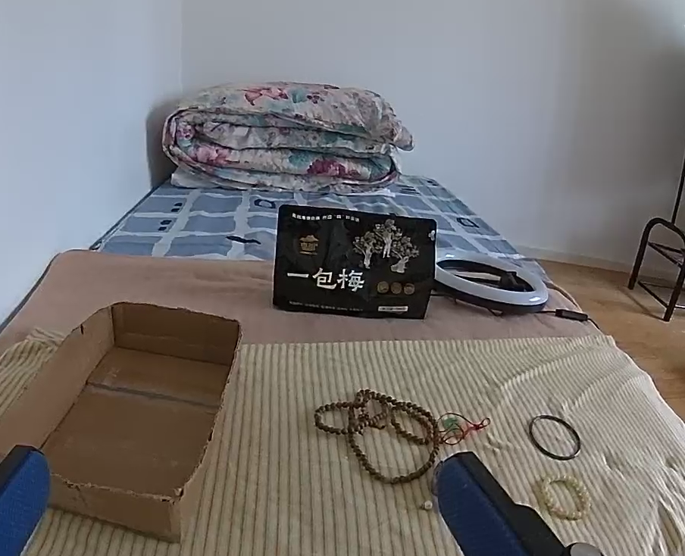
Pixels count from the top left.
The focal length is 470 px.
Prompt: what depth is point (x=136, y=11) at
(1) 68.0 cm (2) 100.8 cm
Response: (2)

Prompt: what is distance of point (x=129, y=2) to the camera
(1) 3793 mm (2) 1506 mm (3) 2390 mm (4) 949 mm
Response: (4)

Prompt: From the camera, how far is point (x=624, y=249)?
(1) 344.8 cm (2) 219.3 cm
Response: (2)

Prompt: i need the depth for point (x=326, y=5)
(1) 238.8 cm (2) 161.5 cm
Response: (2)

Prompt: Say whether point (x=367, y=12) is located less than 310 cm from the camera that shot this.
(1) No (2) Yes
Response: (2)

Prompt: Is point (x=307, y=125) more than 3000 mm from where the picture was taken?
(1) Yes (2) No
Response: (2)

